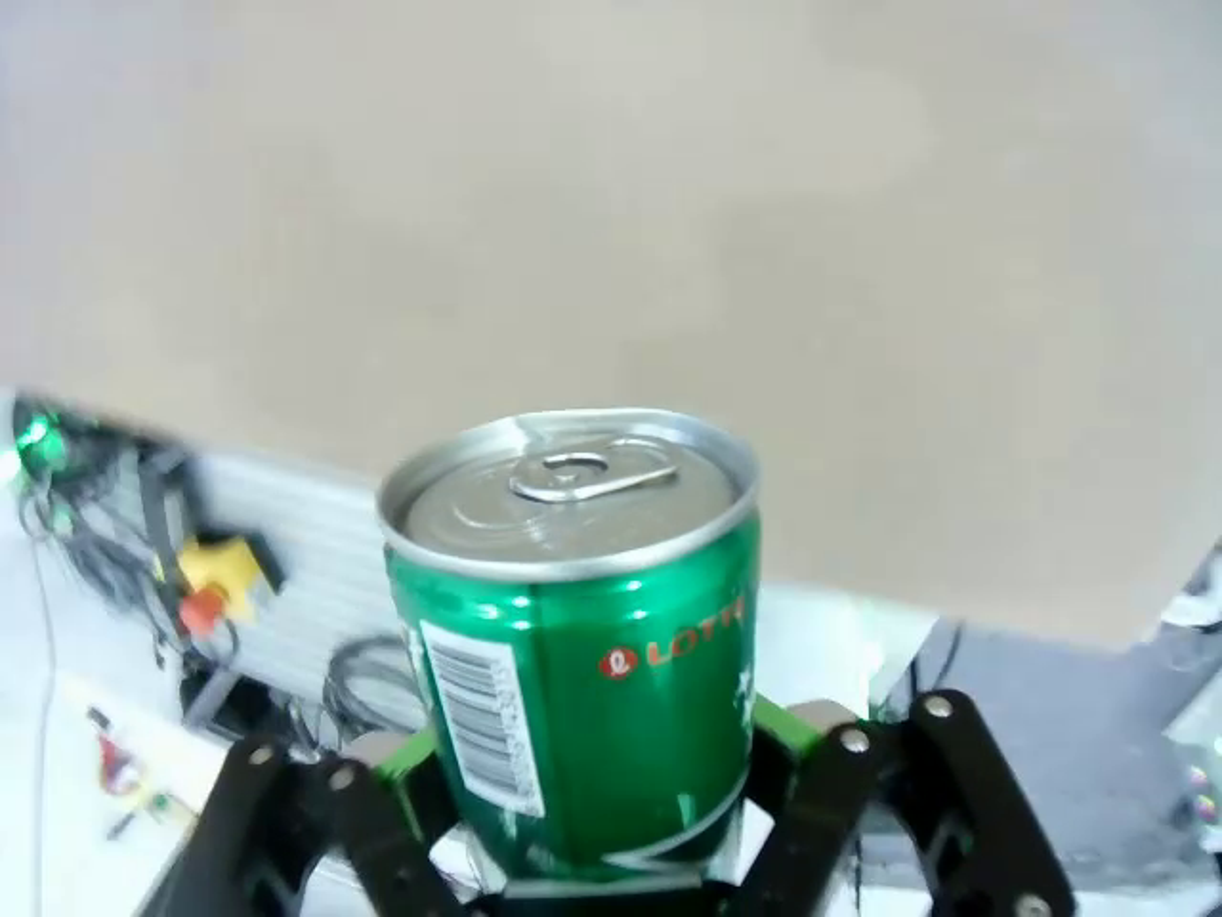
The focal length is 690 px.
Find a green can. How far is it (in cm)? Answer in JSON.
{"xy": [575, 549], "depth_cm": 7.8}
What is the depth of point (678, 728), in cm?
8.4
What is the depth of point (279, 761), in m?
0.096
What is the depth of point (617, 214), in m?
0.238
